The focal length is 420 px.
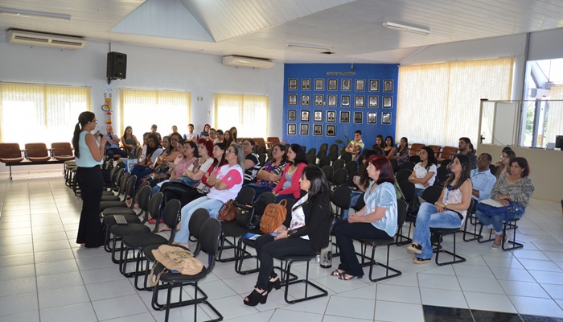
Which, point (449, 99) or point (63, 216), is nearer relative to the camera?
point (63, 216)

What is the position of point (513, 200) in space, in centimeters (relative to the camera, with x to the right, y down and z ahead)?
(323, 54, 589)

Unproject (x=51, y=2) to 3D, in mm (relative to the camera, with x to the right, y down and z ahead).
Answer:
(-4127, -2855, 7594)

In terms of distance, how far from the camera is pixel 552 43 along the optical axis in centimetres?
1074

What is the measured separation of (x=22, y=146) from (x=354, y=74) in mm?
11093

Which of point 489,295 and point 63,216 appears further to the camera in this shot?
point 63,216

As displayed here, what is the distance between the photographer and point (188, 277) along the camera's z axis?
10.9 feet

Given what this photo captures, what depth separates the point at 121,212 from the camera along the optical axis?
5.36 m

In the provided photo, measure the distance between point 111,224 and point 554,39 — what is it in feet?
37.0

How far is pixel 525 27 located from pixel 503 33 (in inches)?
23.6

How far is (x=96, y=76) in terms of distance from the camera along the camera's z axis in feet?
40.6

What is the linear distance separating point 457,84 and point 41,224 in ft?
38.7

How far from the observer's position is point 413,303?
4.09 metres

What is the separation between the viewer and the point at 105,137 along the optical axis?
217 inches

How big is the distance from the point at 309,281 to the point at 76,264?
8.81 ft

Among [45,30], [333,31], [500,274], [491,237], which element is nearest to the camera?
[500,274]

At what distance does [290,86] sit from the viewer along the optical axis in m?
16.5

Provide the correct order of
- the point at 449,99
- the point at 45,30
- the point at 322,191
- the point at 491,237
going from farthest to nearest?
1. the point at 449,99
2. the point at 45,30
3. the point at 491,237
4. the point at 322,191

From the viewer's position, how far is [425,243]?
17.1 feet

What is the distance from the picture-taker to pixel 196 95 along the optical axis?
14.3m

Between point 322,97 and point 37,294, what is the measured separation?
1333 centimetres

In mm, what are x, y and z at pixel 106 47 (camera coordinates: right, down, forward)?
(-5149, -3350, 12438)

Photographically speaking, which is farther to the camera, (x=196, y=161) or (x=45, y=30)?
(x=45, y=30)
